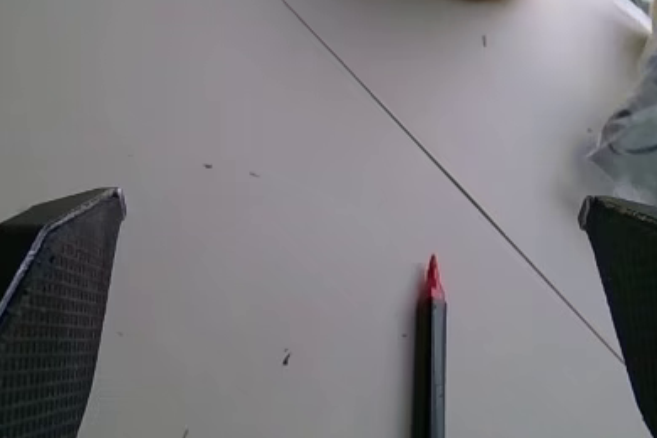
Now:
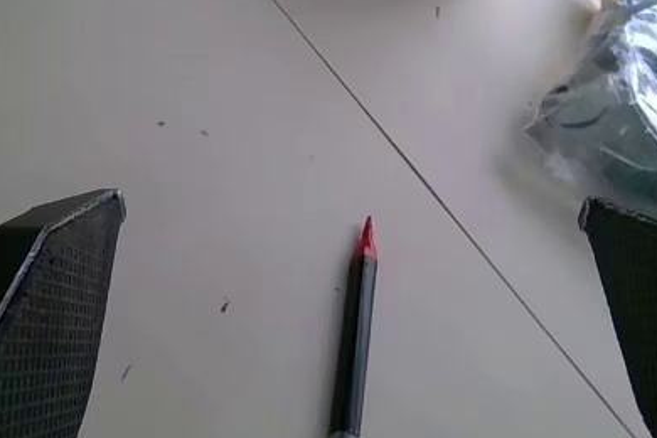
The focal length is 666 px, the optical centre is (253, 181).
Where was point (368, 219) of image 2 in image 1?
[432, 258]
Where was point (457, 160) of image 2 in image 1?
[518, 193]
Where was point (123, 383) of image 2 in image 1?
out of view
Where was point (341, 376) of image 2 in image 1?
[417, 432]
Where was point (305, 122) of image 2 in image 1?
[357, 158]
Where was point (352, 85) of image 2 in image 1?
[402, 118]
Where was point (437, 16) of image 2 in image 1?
[482, 45]
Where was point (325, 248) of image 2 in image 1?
[388, 290]
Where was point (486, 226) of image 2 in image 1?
[556, 261]
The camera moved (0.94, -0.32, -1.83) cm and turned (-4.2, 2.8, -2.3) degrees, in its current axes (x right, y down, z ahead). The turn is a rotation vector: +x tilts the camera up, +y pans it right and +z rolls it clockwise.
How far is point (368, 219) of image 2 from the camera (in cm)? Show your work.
In image 1: (432, 258)
Lens distortion: small
Corrected for the turn = (432, 258) rotated by (4.2, -2.8, 2.3) degrees = (394, 215)
Disparity in x = 394 - 368 = 26 px
Pixels from centre = 394 - 253 = 141 px
Depth = (focal length × move right - pixels from centre × move ahead) / disparity = (666 × 0.94 - 141 × (-1.83)) / 26 = (626.04 - (-258.03)) / 26 = 884.07 / 26 = 34.0 cm
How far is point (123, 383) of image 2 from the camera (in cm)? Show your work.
In image 1: out of view, so can't triangulate
Depth by eye ≈ 23.8 cm
